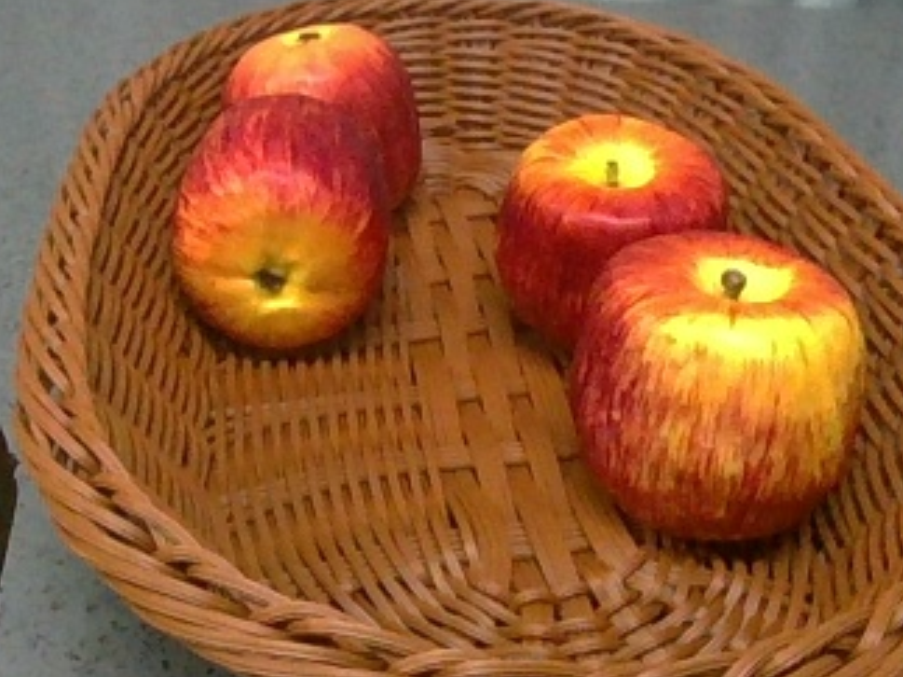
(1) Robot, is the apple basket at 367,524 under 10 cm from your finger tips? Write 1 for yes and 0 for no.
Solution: 0
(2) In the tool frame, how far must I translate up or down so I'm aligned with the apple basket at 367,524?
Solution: down 14.0 cm
